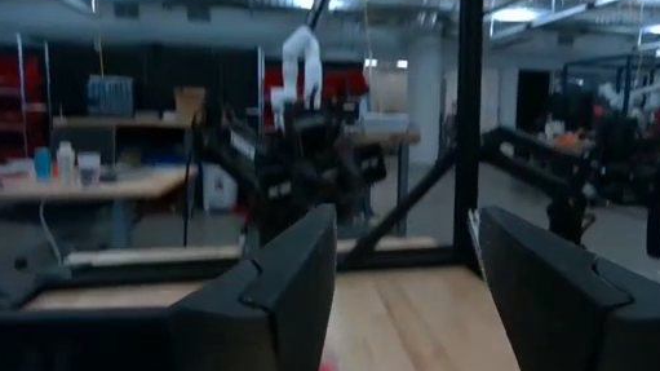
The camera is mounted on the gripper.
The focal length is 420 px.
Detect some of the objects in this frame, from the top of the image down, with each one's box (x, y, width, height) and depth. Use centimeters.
1. white bottle: [57, 141, 18, 44], 184.5 cm
2. blue bottle: [34, 147, 18, 35], 194.7 cm

